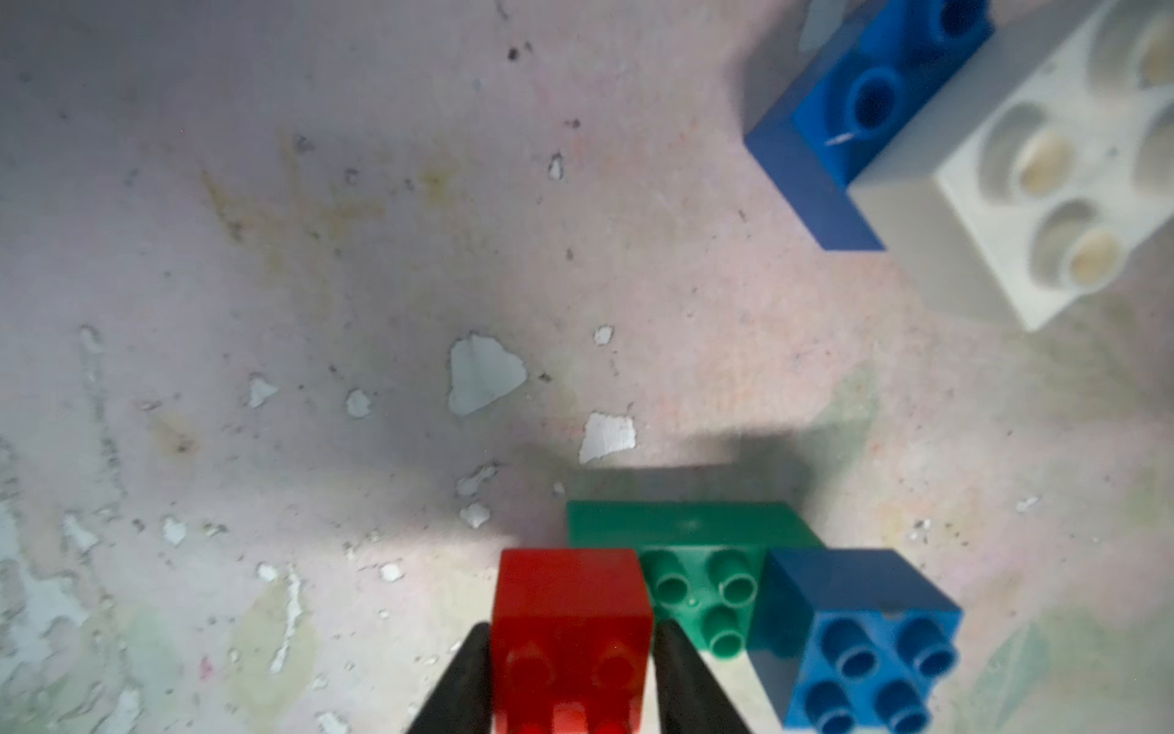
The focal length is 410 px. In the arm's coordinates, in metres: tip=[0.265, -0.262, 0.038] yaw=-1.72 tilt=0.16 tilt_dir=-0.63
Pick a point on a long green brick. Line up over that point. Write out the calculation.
Long green brick: pixel (693, 558)
Where the gripper would land: (574, 626)
Gap right in the image ≈ 0.028 m
Gap up in the image ≈ 0.012 m
Image right, in the arm's axes = (cos(yaw), sin(yaw)) = (cos(-1.72), sin(-1.72)) = (-0.149, -0.989)
Image up, in the arm's axes = (-sin(yaw), cos(yaw)) = (0.989, -0.149)
Move = gap right × image right + gap up × image up = 0.028 × (-0.149, -0.989) + 0.012 × (0.989, -0.149) = (0.008, -0.029) m
Goal = tip + move = (0.265, -0.262) + (0.008, -0.029) = (0.273, -0.291) m
Length of the move = √(0.008² + (-0.029)²) = 0.030 m
Lined up already (within 0.02 m)? 0.030 ≥ 0.02, so no
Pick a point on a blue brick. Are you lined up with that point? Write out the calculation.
Blue brick: pixel (852, 635)
Where the gripper would land: (574, 626)
Gap right in the image ≈ 0.054 m
Gap up in the image ≈ 0.010 m, after correcting for the viewing angle (in raw pixels, the point is below the landing spot)
Image right, in the arm's axes = (cos(yaw), sin(yaw)) = (cos(-1.72), sin(-1.72)) = (-0.149, -0.989)
Image up, in the arm's axes = (-sin(yaw), cos(yaw)) = (0.989, -0.149)
Move = gap right × image right + gap up × image up = 0.054 × (-0.149, -0.989) + 0.010 × (0.989, -0.149) = (0.002, -0.055) m
Goal = tip + move = (0.265, -0.262) + (0.002, -0.055) = (0.267, -0.317) m
Length of the move = √(0.002² + (-0.055)²) = 0.055 m
Lined up (within 0.02 m)? 0.055 ≥ 0.02, so no
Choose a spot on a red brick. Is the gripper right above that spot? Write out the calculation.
Red brick: pixel (570, 610)
Where the gripper would land: (574, 626)
Gap right in the image ≈ -0.001 m
Gap up in the image ≈ 0.016 m
Image right, in the arm's axes = (cos(yaw), sin(yaw)) = (cos(-1.72), sin(-1.72)) = (-0.149, -0.989)
Image up, in the arm's axes = (-sin(yaw), cos(yaw)) = (0.989, -0.149)
Move = gap right × image right + gap up × image up = -0.001 × (-0.149, -0.989) + 0.016 × (0.989, -0.149) = (0.016, -0.001) m
Goal = tip + move = (0.265, -0.262) + (0.016, -0.001) = (0.281, -0.263) m
Length of the move = √(0.016² + (-0.001)²) = 0.016 m
Lined up (within 0.02 m)? 0.016 < 0.02, so yes
